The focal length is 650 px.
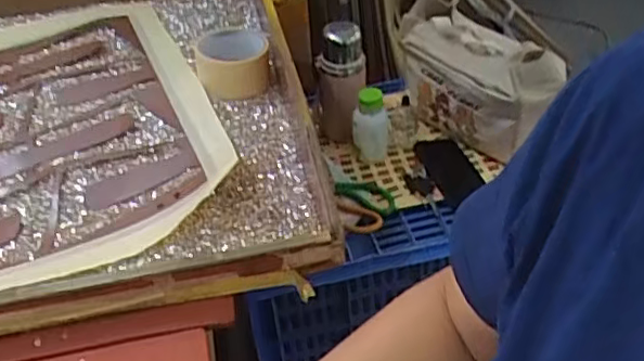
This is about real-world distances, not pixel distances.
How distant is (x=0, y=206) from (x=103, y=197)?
4.14 inches

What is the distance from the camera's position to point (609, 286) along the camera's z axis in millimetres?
269

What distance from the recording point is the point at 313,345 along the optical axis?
105.7 cm

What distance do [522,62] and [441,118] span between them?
174mm

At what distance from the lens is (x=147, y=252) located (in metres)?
0.583

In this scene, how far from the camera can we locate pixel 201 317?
0.552 meters

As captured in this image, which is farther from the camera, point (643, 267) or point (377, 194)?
point (377, 194)

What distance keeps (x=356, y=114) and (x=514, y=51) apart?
10.53 inches

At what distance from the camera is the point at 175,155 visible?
0.692 m

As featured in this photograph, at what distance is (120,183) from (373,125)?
0.484 meters

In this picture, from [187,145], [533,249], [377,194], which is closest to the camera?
[533,249]

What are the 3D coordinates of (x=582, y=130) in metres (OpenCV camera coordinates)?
(0.119, -0.023, 0.295)

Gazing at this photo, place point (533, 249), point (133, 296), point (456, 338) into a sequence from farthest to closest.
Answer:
point (133, 296)
point (456, 338)
point (533, 249)

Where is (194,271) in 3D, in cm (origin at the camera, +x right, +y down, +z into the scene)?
(-10.7, 7.7, 54.7)

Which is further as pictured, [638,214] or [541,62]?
[541,62]

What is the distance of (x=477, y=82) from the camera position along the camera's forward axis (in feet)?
3.448

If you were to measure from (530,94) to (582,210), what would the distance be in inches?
29.52

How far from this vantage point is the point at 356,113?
1053 mm

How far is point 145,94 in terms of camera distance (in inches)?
30.75

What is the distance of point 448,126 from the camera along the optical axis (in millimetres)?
1091

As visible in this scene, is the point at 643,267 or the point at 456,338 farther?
the point at 456,338

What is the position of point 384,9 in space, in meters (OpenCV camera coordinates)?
(0.148, -0.407, 1.546)

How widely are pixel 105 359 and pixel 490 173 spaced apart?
27.84 inches
